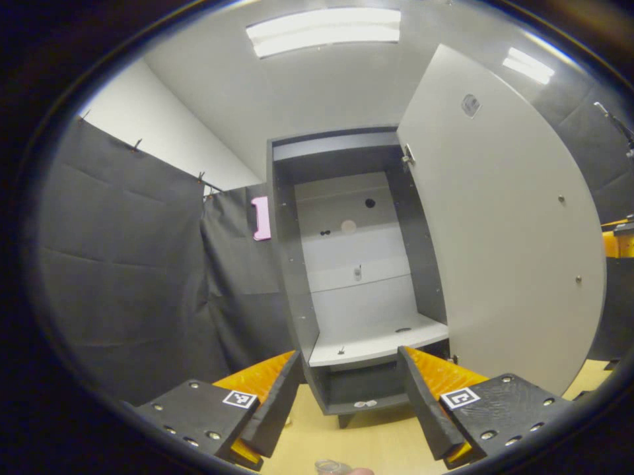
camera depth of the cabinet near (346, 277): 396 millimeters
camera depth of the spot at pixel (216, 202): 729 millimeters
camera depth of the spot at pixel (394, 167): 378 millimeters
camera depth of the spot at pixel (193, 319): 529 millimeters
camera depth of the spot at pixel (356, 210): 422 millimeters
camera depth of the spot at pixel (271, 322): 589 millimeters
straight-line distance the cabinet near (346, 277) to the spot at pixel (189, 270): 518 millimeters
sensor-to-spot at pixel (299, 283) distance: 319 millimeters
